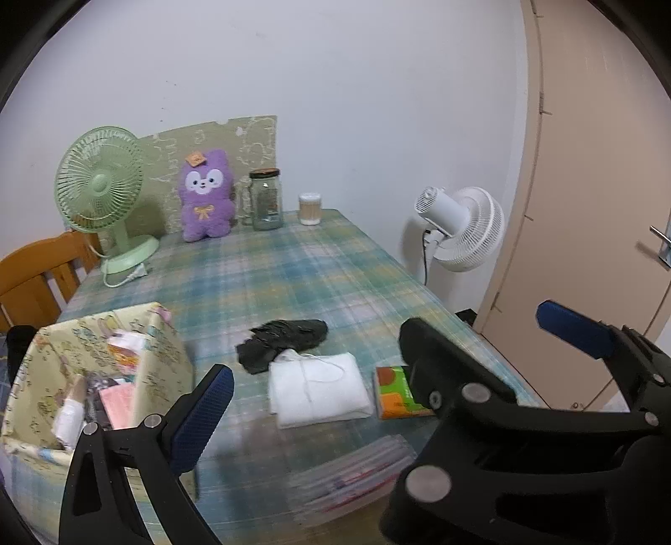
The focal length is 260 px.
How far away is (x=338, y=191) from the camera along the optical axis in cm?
72.3

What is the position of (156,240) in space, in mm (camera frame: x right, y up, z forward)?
(-463, 136, 528)

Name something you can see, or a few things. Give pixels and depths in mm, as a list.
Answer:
- box (159,348): 170 mm

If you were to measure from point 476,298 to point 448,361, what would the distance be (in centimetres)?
148.5

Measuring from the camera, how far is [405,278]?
16.97 inches

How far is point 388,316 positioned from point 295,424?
7.69 inches

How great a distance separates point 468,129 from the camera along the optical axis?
732 mm

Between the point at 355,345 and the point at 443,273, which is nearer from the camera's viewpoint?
the point at 355,345

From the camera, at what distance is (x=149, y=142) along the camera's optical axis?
1.428 ft

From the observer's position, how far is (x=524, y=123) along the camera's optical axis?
28.81 inches

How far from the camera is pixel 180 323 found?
1.034 ft

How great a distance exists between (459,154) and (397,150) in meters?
0.281

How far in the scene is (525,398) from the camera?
0.225 m

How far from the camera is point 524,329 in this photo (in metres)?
1.058

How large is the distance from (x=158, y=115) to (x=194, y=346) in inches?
23.16

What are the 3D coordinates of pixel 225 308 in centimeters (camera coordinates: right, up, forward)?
(-16.2, -2.2, 34.6)

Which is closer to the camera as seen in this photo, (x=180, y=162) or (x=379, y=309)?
(x=379, y=309)

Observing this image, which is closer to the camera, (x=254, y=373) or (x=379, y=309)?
(x=254, y=373)
